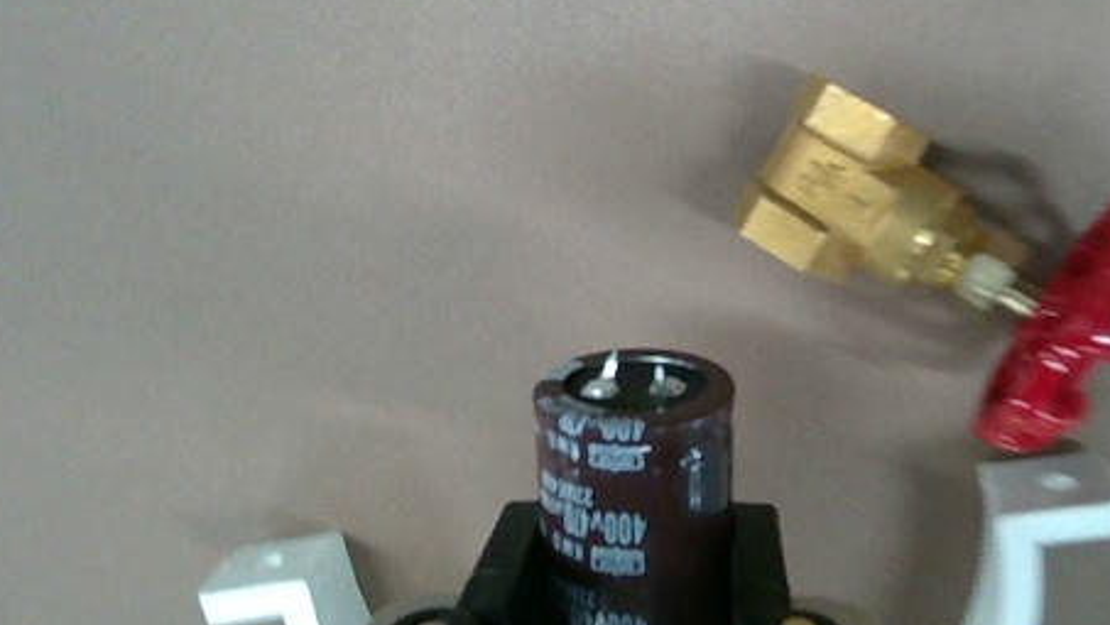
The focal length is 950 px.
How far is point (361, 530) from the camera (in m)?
0.23
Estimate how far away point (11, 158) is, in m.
0.22
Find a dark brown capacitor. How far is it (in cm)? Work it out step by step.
Position in the image: (633, 520)
Opposite edges: (540, 524), (731, 524)
Size in the image = 731 - 540 = 191 px
True size ~ 2.9 cm
Distance from the camera = focal length * true size / size in the image = 950 * 2.9 / 191 = 14.4 cm
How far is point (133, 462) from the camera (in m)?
0.23
